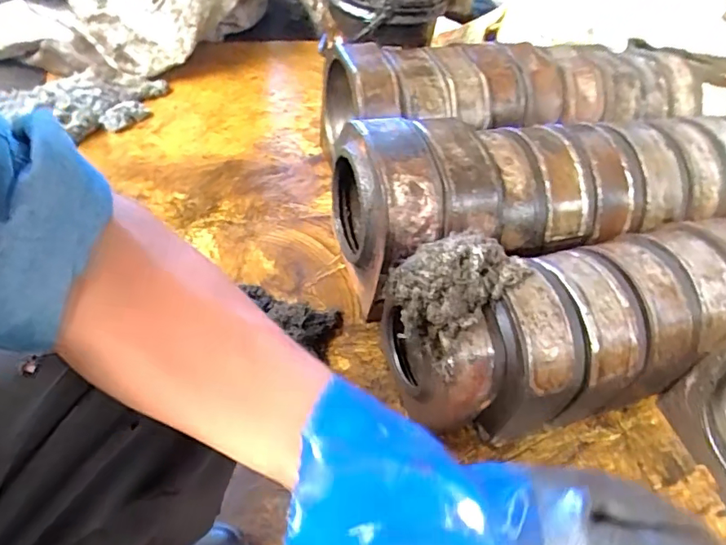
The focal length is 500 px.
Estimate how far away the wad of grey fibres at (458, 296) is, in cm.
70.1
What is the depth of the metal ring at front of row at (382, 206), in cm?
90.3
